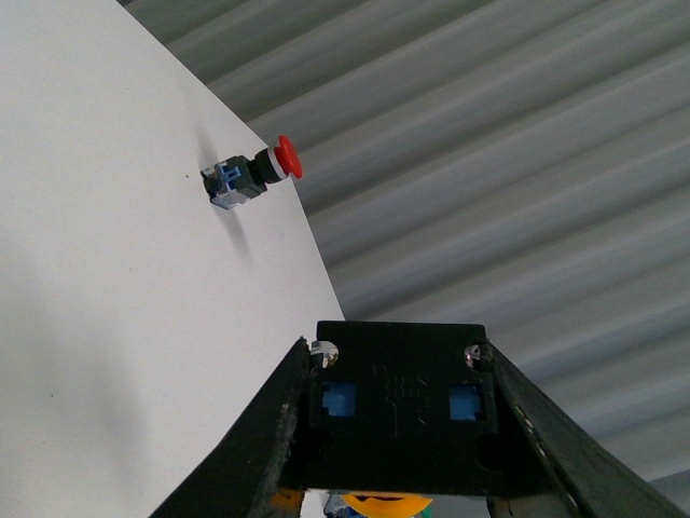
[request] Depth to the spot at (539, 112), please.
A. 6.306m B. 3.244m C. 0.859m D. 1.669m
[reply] C.
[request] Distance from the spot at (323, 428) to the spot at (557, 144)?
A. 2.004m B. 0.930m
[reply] B.
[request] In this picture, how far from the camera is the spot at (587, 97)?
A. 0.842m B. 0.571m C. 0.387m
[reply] A.
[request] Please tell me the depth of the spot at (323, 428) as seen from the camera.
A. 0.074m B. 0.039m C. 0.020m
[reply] A.
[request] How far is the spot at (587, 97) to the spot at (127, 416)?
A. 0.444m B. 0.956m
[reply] B.
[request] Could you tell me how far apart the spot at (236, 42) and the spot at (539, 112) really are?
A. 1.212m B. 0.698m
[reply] B.
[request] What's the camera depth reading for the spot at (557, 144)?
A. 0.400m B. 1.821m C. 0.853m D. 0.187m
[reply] C.
